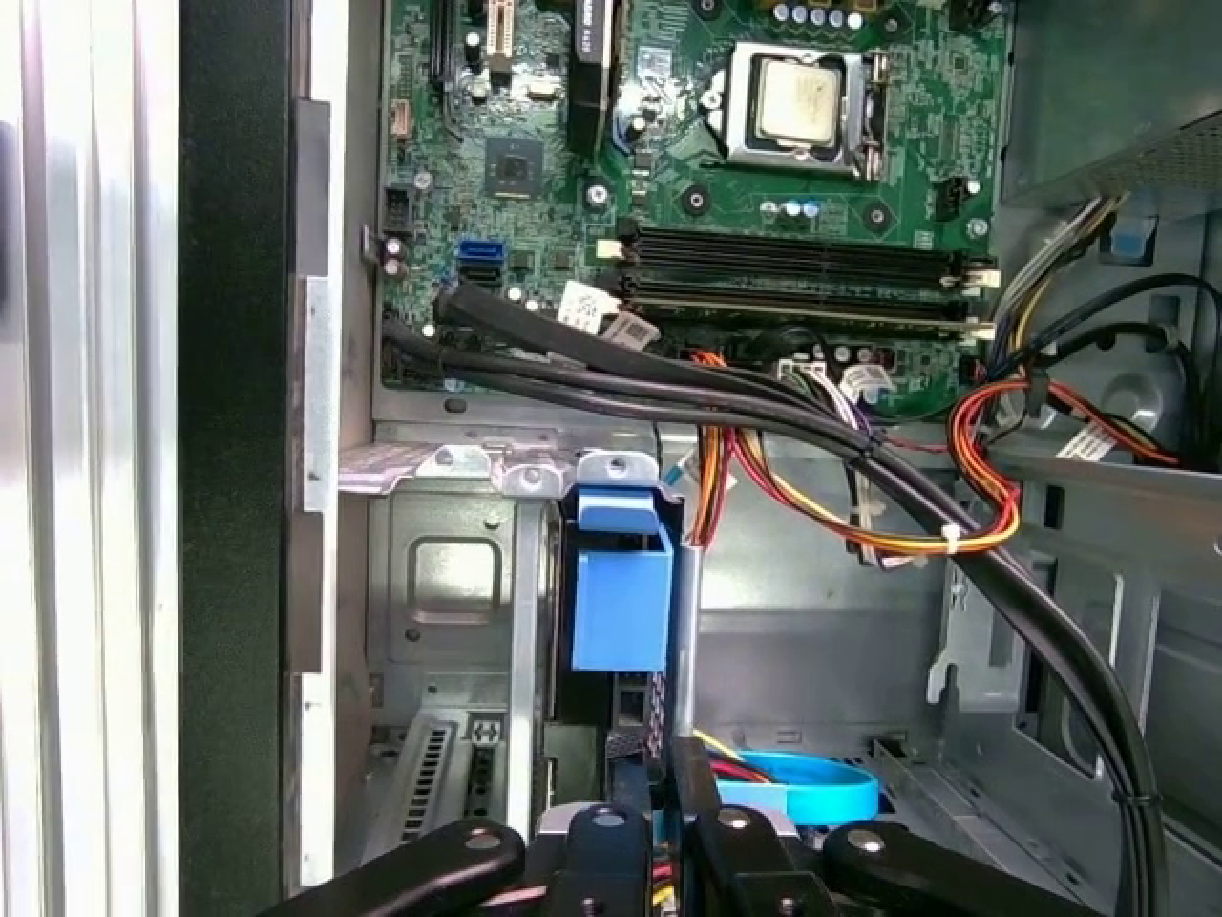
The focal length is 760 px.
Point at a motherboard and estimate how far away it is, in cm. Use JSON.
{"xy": [760, 172], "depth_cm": 29.8}
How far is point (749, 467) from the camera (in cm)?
24.4
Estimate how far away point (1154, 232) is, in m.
0.328
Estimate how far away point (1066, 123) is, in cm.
28.2
